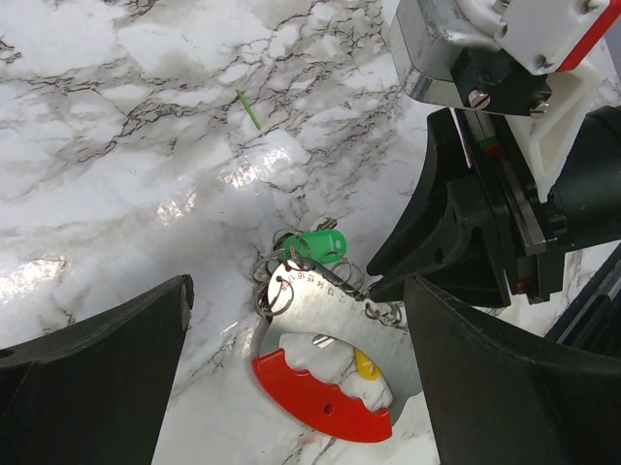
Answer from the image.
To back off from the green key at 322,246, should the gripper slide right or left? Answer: left
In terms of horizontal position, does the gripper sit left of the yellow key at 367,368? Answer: yes
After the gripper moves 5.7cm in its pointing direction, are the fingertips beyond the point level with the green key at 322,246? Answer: no
